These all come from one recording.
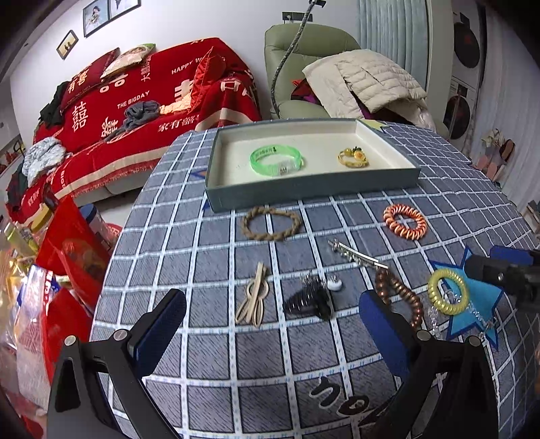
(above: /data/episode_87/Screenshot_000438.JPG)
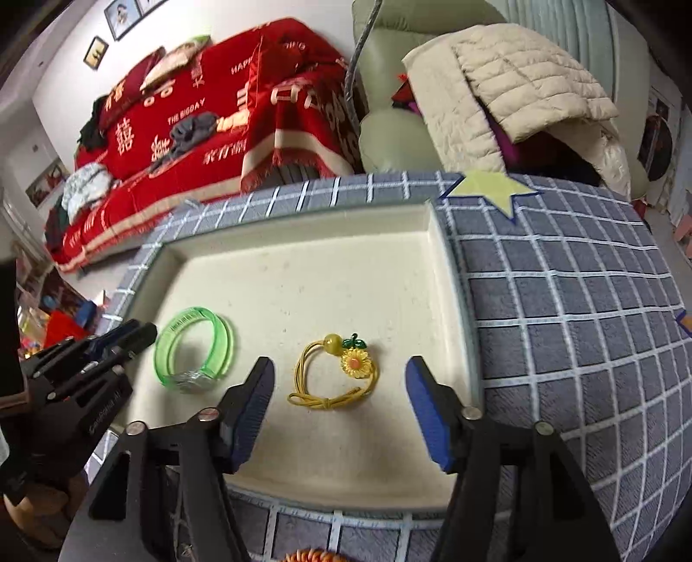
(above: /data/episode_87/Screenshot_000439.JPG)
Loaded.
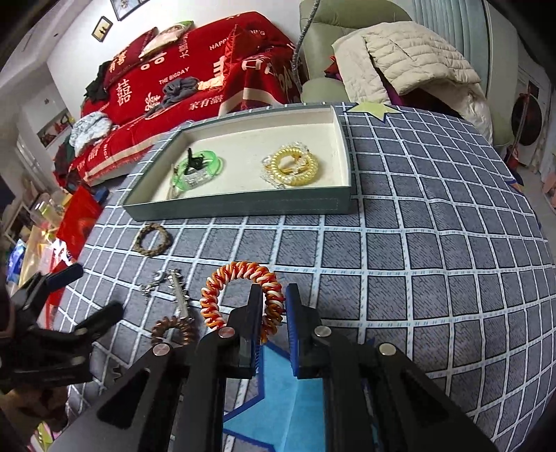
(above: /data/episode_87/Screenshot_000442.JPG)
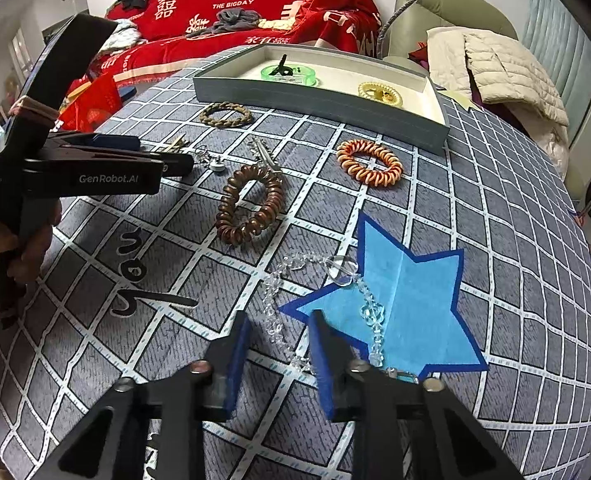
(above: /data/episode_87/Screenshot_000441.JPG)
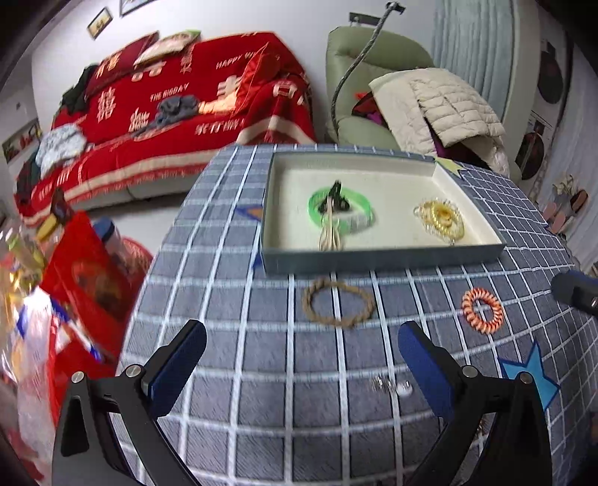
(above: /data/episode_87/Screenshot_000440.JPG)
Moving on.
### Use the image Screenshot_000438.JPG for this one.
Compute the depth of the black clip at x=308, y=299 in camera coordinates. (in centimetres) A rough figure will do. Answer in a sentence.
Seen from the camera, the black clip at x=308, y=299 lies at a depth of 15 centimeters.

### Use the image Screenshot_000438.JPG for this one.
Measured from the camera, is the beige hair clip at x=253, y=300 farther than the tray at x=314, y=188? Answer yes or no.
No

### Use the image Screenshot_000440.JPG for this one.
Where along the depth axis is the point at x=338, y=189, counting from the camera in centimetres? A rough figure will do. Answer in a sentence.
The photo places the point at x=338, y=189 at a depth of 25 centimeters.

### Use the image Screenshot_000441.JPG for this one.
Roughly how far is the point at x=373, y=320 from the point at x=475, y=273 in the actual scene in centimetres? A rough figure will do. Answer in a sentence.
Measured in 3D, the distance from the point at x=373, y=320 to the point at x=475, y=273 is 9 centimeters.

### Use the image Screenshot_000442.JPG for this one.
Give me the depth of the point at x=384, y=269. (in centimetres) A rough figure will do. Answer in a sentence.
The camera's distance to the point at x=384, y=269 comes out to 16 centimeters.

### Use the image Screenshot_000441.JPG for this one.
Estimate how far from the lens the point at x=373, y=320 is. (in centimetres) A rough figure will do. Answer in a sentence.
From the look of it, the point at x=373, y=320 is 13 centimeters from the camera.

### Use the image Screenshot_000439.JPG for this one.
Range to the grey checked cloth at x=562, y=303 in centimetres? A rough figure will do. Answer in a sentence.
The z-distance from the camera to the grey checked cloth at x=562, y=303 is 15 centimeters.

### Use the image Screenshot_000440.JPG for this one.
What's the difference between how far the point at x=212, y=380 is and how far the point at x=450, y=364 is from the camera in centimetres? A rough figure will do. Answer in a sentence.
Along the viewing axis, the point at x=212, y=380 lies beyond the point at x=450, y=364 by 8 centimeters.

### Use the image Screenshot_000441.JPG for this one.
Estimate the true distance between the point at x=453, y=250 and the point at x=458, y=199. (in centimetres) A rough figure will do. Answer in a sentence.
The straight-line distance between the point at x=453, y=250 and the point at x=458, y=199 is 6 centimeters.

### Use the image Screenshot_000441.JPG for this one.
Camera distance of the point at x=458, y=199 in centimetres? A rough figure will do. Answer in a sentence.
Looking through the camera, the point at x=458, y=199 is about 19 centimeters away.

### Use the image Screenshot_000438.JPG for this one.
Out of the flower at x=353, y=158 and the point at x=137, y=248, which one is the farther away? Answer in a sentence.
Of the flower at x=353, y=158 and the point at x=137, y=248, the one sitting further away is the flower at x=353, y=158.

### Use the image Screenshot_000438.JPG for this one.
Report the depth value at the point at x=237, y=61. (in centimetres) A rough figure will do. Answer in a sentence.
The distance between the lens and the point at x=237, y=61 is 114 centimeters.

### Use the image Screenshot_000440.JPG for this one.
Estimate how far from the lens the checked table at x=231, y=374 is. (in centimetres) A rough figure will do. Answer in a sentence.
The distance between the lens and the checked table at x=231, y=374 is 15 centimeters.

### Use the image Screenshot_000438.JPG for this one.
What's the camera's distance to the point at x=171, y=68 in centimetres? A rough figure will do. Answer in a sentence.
The point at x=171, y=68 appears at a camera distance of 104 centimeters.

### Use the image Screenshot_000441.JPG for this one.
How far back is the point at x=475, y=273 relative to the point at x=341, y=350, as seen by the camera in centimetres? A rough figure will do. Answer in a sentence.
From the camera, the point at x=475, y=273 is more distant than the point at x=341, y=350 by 6 centimeters.

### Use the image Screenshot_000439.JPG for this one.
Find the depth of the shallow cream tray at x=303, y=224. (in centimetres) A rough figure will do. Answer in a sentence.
The shallow cream tray at x=303, y=224 appears at a camera distance of 23 centimeters.

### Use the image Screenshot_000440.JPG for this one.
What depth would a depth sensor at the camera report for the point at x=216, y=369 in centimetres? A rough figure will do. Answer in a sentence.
The camera depth at the point at x=216, y=369 is 15 centimeters.

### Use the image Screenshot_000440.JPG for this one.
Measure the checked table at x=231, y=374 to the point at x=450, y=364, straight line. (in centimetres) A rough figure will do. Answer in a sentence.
The distance separating the checked table at x=231, y=374 and the point at x=450, y=364 is roughly 15 centimeters.

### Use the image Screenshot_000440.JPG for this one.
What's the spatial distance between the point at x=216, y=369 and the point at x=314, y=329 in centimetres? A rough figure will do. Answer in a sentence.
Going straight from the point at x=216, y=369 to the point at x=314, y=329 covers 9 centimeters.

